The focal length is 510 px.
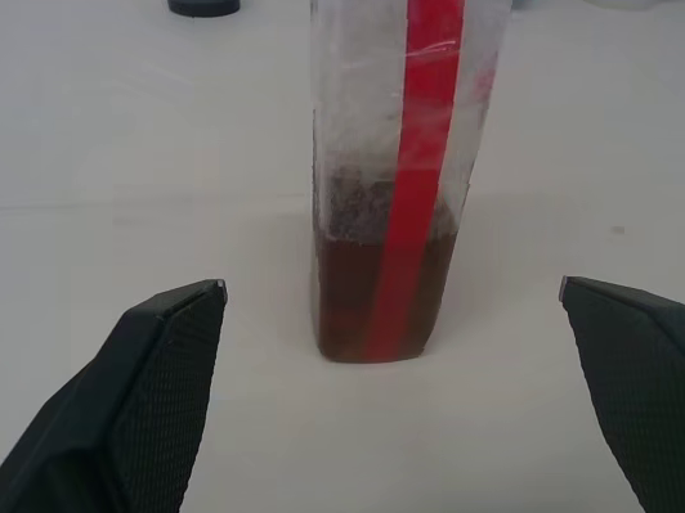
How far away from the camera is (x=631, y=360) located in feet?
0.255

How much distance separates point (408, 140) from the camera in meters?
0.128

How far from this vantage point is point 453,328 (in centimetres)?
19.8

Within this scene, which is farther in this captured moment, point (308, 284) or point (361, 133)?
point (308, 284)

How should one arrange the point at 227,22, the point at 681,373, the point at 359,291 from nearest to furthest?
the point at 681,373, the point at 359,291, the point at 227,22

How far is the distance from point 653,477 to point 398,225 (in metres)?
0.088

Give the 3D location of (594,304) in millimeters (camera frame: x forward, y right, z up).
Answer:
(90, 46, -9)

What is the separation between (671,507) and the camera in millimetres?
68

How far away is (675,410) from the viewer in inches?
2.65

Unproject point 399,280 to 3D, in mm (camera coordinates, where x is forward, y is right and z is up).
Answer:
(158, 18, -8)

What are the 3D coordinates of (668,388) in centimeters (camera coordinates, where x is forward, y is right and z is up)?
(6.9, 4.6, -1.9)

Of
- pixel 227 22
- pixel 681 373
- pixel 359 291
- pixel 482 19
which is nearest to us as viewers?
pixel 681 373

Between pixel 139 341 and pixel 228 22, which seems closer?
pixel 139 341

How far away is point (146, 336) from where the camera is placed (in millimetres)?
72

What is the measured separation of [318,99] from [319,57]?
0.011 metres

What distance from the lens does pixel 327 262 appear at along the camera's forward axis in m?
0.154

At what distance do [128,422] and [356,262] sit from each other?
0.097 m

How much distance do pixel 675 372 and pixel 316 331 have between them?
13.4 centimetres

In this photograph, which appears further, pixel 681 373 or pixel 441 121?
pixel 441 121

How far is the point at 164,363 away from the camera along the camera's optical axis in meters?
0.072

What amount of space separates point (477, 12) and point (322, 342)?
116 mm

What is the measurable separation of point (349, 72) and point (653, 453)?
0.313 feet

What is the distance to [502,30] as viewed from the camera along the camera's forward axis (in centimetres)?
11.4
